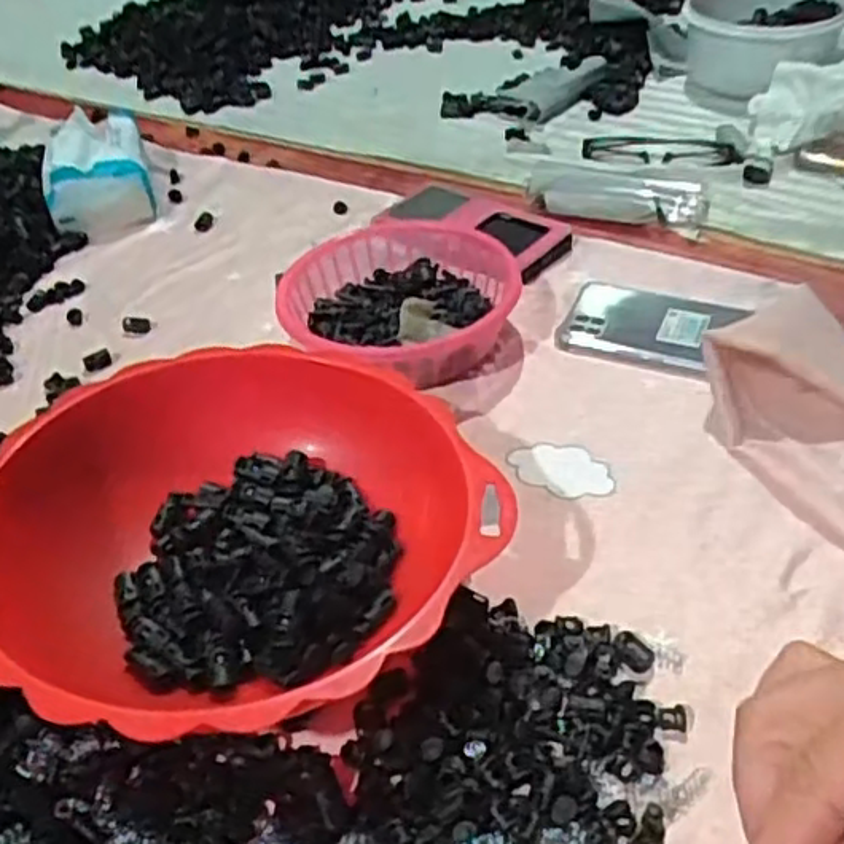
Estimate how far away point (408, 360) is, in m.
0.634
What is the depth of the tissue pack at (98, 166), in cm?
86.5
